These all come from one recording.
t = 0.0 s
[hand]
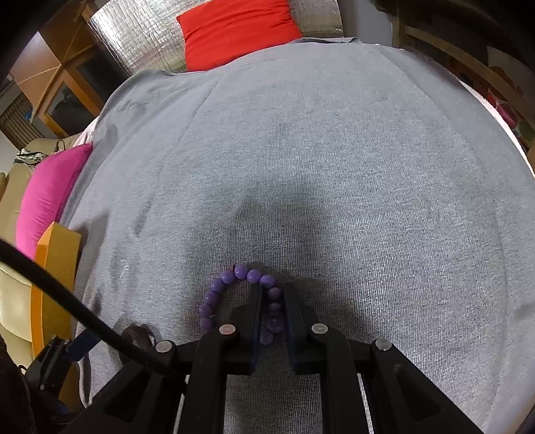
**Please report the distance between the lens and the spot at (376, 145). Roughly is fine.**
About 16 centimetres

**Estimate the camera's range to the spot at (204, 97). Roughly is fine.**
About 32 centimetres

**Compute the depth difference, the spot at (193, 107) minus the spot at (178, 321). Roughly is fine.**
About 17 centimetres

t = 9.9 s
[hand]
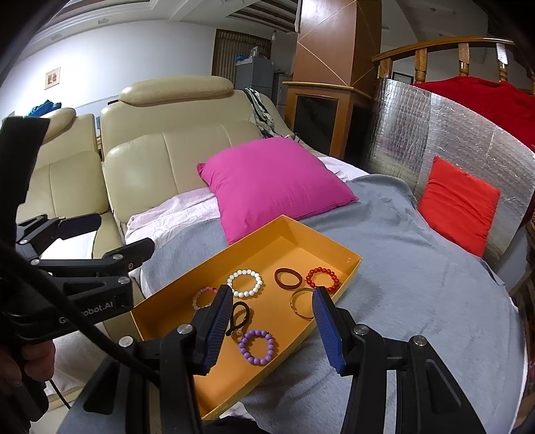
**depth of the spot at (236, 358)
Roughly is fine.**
About 24 centimetres

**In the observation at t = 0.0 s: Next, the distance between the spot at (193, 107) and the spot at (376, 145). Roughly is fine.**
About 29 centimetres

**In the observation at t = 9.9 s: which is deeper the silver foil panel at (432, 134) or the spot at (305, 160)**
The silver foil panel at (432, 134)

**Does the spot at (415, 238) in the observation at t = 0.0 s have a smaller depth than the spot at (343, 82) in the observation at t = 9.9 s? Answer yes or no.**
Yes

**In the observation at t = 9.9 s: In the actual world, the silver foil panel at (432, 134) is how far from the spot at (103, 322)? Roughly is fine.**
About 138 centimetres

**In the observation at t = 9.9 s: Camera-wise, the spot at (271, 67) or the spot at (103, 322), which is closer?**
The spot at (103, 322)

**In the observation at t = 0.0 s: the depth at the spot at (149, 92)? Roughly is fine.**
About 42 centimetres

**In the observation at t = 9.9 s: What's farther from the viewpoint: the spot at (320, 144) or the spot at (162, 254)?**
The spot at (320, 144)

